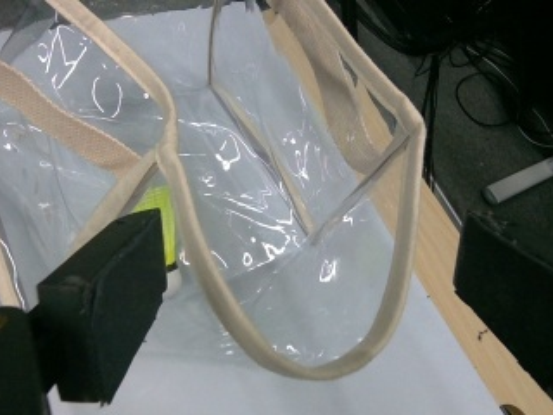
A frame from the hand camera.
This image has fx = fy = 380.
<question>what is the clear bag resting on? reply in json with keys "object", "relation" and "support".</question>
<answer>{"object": "clear bag", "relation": "on", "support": "white surface"}</answer>
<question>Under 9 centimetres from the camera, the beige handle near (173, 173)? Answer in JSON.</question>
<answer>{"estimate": false}</answer>
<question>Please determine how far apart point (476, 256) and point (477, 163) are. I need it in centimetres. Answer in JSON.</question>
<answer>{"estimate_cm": 145.8}</answer>
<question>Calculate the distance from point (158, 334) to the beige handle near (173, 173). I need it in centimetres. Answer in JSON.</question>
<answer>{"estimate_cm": 19.1}</answer>
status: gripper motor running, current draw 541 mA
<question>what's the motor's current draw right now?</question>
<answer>541 mA</answer>
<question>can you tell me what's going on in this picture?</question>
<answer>a see-through plastic bag with beige trim and straps is lying open on a white surface with a wooden edge. something yellow-green shows inside or behind it, and black gripper fingers are at the left and right edges. some dark cables and a grey object are on the floor in the top right.</answer>
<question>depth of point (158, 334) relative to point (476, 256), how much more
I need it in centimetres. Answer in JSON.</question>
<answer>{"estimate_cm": 20.5}</answer>
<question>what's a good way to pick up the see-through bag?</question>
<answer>grab it by a strap or the fabric trim, since the thin plastic is floppy and slippery.</answer>
